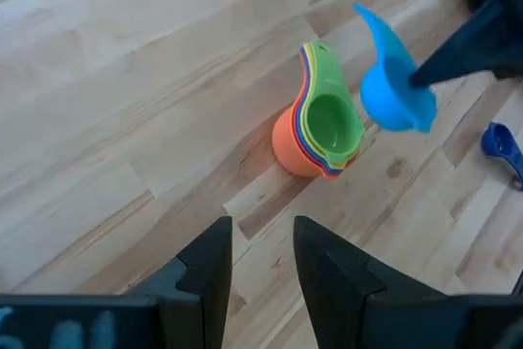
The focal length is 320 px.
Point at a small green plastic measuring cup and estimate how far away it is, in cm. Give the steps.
Pixel: (334, 127)
Endpoints: (310, 67), (346, 161)
Size in pixels = √((346 - 310)² + (161 - 67)²) = 101 px
True size ≈ 10.1 cm
Distance = focal length × true size / size in pixels = 320 × 10.1 / 101 = 32.0 cm
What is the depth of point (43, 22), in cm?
28.7
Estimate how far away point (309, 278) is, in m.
0.089
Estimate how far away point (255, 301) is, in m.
0.305
